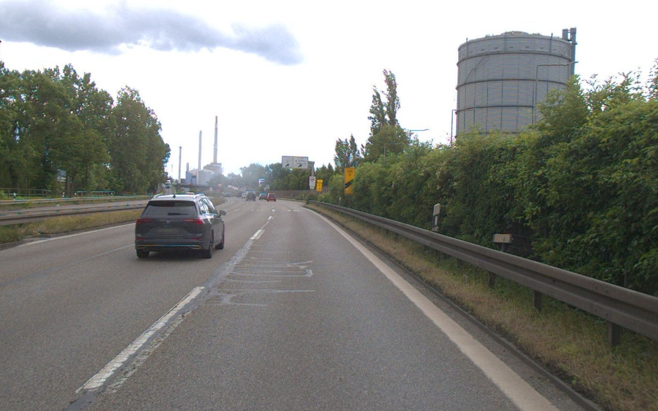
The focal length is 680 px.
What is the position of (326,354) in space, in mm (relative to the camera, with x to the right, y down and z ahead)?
(-21, 1364, 6606)

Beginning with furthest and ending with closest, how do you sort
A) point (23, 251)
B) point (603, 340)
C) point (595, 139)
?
point (23, 251), point (595, 139), point (603, 340)

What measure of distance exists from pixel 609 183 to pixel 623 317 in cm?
209

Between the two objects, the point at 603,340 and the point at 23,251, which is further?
the point at 23,251

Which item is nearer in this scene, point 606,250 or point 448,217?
point 606,250

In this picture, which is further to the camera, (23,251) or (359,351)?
(23,251)

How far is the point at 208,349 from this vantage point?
6.73 meters

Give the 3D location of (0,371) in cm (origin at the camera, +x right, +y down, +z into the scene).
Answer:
(-277, 134, 580)

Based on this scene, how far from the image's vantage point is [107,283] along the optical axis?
11.8 m

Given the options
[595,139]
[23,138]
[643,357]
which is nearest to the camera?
[643,357]

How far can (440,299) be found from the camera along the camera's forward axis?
33.7 ft

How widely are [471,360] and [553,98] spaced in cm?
399

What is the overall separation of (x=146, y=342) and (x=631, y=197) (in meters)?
5.18

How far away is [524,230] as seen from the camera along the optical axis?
11.3 m

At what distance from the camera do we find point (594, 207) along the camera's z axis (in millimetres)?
8100

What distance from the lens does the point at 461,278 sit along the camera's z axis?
430 inches

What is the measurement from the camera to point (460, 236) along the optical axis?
13642 mm

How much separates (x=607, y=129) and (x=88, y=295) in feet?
24.3

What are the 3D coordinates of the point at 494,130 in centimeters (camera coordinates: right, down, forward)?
(366, -157, 1513)

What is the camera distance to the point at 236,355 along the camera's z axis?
6466mm

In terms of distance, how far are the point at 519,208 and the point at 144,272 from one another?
23.6 feet

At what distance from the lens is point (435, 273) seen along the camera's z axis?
12.2 metres

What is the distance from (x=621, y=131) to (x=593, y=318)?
6.62 feet
